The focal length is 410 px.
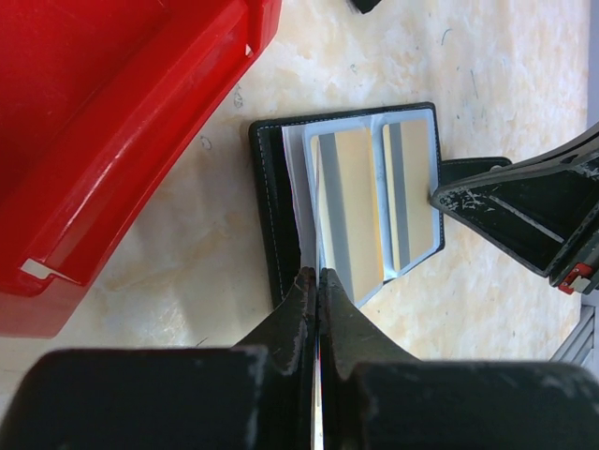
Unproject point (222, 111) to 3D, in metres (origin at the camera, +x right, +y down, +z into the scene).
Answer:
(-0.031, -0.046, 0.167)

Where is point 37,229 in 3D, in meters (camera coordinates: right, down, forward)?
(-0.057, 0.001, 0.089)

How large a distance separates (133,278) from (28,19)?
8.6 cm

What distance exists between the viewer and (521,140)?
1.289 ft

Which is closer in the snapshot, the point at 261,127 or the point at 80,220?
the point at 80,220

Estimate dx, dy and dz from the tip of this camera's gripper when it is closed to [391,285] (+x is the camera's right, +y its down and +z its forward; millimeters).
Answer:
(52, 19, 109)

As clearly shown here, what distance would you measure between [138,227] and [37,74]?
0.182ft

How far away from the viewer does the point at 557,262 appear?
0.216 m

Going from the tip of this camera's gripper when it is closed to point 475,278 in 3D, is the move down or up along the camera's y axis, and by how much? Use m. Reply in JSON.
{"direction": "down", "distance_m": 0.027}

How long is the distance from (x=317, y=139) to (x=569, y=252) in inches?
5.90

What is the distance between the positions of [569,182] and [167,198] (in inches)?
7.83

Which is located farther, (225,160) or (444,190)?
(444,190)

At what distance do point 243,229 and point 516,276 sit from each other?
0.343m

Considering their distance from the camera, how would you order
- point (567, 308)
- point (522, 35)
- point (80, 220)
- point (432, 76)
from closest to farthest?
1. point (80, 220)
2. point (432, 76)
3. point (522, 35)
4. point (567, 308)

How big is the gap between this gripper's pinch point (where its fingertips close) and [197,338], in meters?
0.058

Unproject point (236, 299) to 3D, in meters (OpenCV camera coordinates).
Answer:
(-0.027, 0.032, 0.178)

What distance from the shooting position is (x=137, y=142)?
103 mm

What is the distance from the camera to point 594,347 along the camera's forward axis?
68.6cm

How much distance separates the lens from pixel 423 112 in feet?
0.822

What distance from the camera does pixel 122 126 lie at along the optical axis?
0.327ft

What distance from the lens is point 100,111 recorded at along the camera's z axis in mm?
111

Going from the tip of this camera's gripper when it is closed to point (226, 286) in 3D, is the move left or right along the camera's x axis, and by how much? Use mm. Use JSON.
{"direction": "left", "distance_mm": 38}

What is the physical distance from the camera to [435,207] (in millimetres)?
267

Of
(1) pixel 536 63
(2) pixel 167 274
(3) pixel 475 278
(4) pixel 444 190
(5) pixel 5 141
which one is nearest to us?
(5) pixel 5 141

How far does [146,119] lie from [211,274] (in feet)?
0.264

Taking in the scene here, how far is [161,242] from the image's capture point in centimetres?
15.3
